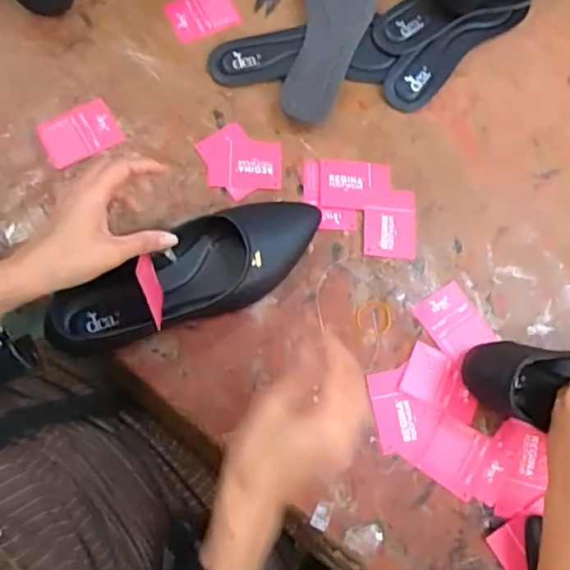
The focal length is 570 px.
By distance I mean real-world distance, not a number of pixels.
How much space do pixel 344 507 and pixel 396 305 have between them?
194 mm

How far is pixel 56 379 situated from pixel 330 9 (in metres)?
0.486

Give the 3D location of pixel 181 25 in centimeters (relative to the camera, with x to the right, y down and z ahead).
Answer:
(-11.6, -29.1, 63.7)

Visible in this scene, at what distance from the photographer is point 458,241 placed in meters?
0.582

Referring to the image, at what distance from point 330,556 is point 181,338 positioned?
0.772 feet

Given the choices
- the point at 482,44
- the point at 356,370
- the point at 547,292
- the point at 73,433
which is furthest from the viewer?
the point at 482,44

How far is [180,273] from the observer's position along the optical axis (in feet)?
1.785

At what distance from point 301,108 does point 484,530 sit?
44.6 cm

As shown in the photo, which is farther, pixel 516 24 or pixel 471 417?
pixel 516 24

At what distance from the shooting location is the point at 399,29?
0.628 m

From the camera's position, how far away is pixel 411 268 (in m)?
0.572

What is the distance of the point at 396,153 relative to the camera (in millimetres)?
606

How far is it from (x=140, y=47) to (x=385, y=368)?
0.433m

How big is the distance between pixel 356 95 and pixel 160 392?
37.2 cm

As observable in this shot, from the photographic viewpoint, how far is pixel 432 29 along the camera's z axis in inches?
24.97

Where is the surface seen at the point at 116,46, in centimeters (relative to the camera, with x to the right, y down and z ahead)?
(-18.4, -26.0, 62.0)

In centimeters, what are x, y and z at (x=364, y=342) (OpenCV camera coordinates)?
(7.6, 5.5, 54.5)

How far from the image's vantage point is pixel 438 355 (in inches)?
21.43

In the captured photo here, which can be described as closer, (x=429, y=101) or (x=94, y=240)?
(x=94, y=240)

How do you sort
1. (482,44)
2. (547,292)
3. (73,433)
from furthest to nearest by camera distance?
(482,44), (547,292), (73,433)

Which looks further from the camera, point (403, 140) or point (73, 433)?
point (403, 140)

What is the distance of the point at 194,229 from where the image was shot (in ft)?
1.786

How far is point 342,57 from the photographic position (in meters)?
0.621
